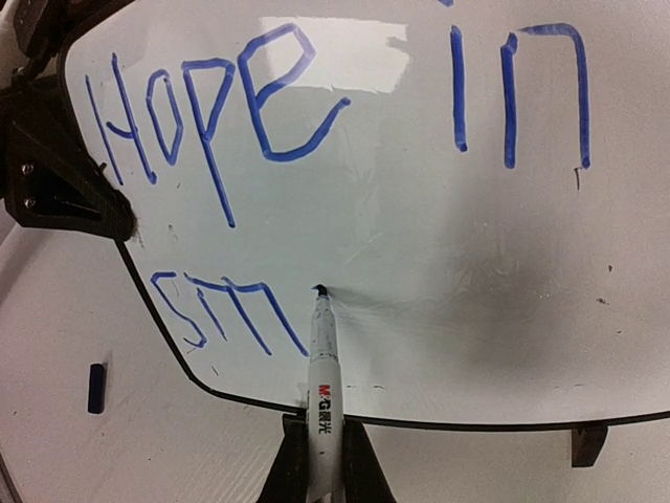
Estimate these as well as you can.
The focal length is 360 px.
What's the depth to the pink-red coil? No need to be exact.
This photo doesn't show any pink-red coil.

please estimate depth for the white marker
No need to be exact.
Around 11 cm.

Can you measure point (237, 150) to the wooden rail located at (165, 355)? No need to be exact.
No wooden rail in view, so I can't say.

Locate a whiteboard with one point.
(440, 232)

